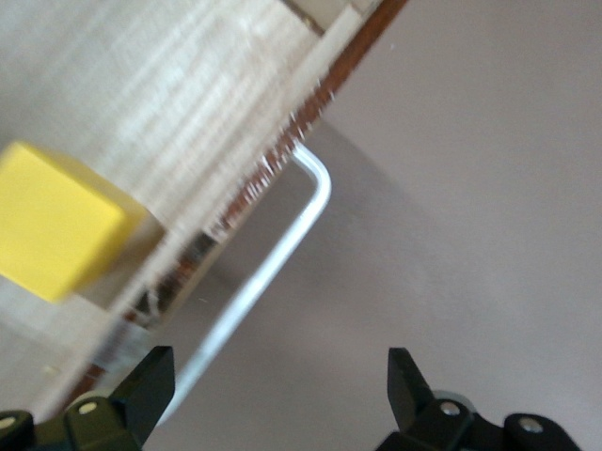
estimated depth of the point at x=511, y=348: 380 millimetres
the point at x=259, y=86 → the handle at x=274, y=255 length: 162 millimetres
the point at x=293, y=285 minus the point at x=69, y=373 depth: 198 millimetres
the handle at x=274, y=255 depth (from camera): 330 millimetres
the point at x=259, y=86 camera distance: 206 millimetres
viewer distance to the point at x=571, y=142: 383 millimetres
